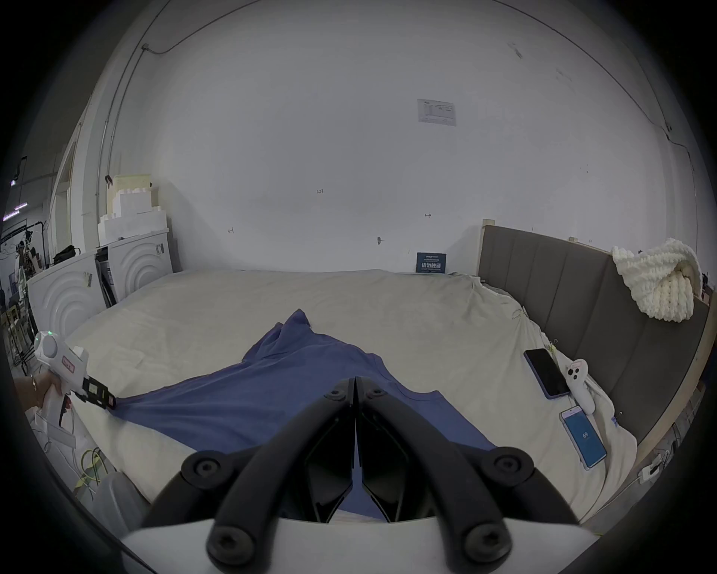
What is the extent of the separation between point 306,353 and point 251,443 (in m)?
0.257

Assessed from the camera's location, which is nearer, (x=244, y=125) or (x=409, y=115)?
(x=409, y=115)

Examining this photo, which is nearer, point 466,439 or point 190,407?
point 466,439

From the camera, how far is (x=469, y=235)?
1.110 m

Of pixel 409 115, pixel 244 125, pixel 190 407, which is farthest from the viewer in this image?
pixel 244 125

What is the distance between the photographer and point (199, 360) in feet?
1.400

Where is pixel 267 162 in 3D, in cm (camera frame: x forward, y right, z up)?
(107.3, -55.8, 76.3)

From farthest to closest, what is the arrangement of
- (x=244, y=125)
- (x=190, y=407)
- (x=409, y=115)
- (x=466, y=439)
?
1. (x=244, y=125)
2. (x=409, y=115)
3. (x=190, y=407)
4. (x=466, y=439)

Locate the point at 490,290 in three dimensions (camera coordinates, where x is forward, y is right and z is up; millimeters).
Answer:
(797, 561, -12)

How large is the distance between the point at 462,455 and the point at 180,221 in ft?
6.435

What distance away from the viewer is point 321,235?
120.2cm

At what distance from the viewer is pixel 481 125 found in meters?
0.873

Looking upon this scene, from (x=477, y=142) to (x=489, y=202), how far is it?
0.372 m

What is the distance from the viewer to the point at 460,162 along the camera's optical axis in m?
0.978

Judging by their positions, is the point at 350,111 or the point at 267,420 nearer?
the point at 267,420

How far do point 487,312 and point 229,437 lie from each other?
79.6 centimetres

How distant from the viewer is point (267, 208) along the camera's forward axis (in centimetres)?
117.2

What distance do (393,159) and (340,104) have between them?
1.534ft

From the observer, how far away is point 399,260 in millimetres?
1208

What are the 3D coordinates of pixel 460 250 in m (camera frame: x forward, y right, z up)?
(1.148, 0.600, 0.219)

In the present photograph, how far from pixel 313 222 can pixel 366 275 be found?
44.7 centimetres

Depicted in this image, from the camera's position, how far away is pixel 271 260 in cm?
127.9

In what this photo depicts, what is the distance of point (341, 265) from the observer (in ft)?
4.094
